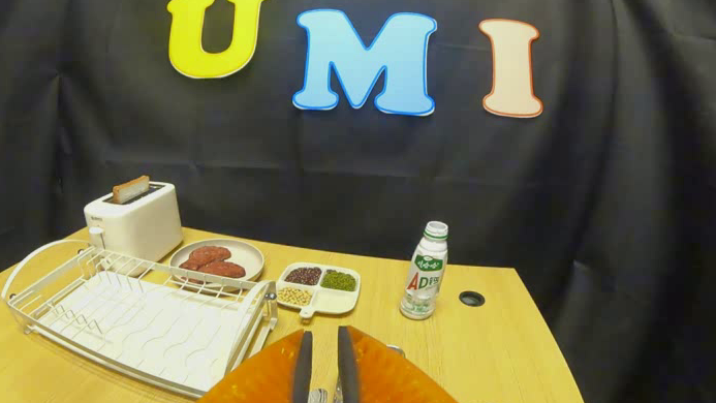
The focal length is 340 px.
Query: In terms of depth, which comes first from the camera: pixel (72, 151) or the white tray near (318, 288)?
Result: white tray near (318, 288)
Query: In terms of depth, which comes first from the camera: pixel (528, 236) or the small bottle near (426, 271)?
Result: small bottle near (426, 271)
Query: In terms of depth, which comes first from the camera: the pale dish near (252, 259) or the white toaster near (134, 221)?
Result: white toaster
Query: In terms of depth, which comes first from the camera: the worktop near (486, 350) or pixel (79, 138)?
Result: worktop near (486, 350)
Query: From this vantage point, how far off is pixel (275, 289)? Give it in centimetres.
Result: 50.3
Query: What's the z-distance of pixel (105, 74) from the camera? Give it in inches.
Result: 29.4
